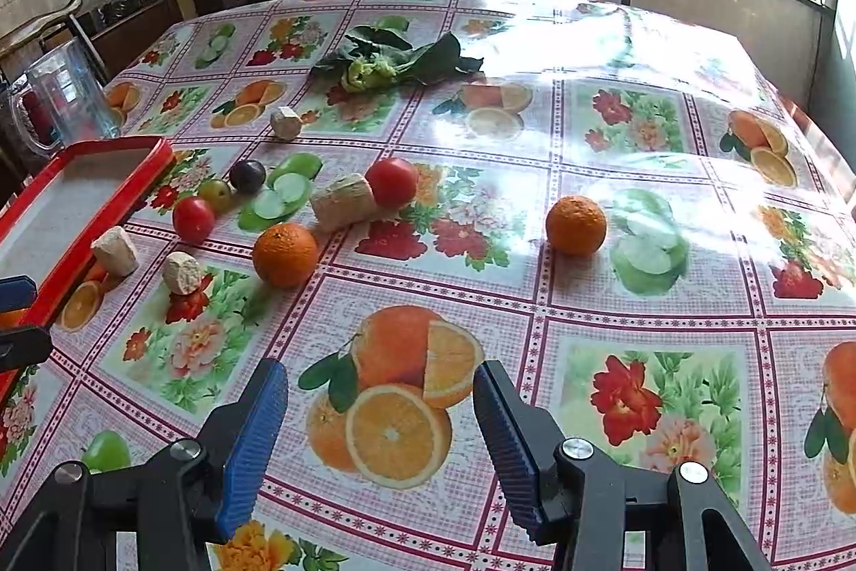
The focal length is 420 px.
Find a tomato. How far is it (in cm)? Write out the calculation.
Pixel: (391, 176)
Edges: (384, 159), (403, 205)
Span in pixels = √((403 - 384)² + (205 - 159)²) = 50 px
Physical span ≈ 3.0 cm
Distance from the camera = focal length · physical span / span in pixels = 420 · 3.0 / 50 = 25.2 cm
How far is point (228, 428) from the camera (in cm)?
8.4
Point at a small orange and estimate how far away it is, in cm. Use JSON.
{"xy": [577, 219], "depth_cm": 20.3}
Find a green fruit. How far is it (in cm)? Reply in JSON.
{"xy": [106, 453], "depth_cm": 17.7}
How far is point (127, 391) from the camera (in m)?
0.203
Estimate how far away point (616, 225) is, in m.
0.222
